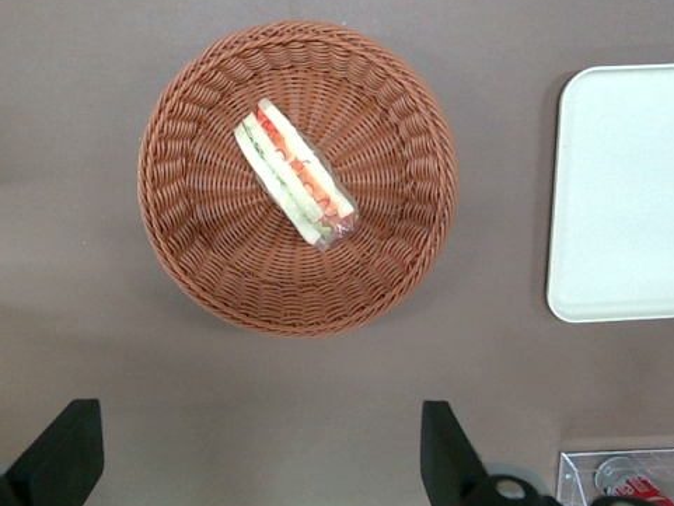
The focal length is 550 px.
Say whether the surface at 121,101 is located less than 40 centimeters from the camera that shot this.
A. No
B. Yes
A. No
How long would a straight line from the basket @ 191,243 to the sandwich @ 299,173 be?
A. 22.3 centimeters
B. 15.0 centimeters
B. 15.0 centimeters
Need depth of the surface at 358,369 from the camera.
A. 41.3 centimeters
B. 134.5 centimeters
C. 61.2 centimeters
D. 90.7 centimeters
C. 61.2 centimeters
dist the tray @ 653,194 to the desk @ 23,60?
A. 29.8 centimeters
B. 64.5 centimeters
B. 64.5 centimeters
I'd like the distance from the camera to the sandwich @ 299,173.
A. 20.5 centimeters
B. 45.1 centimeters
B. 45.1 centimeters
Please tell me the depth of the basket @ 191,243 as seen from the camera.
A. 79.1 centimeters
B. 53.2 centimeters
B. 53.2 centimeters
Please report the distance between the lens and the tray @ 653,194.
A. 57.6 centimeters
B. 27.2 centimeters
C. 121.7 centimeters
A. 57.6 centimeters
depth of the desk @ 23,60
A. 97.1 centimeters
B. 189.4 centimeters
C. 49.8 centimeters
C. 49.8 centimeters
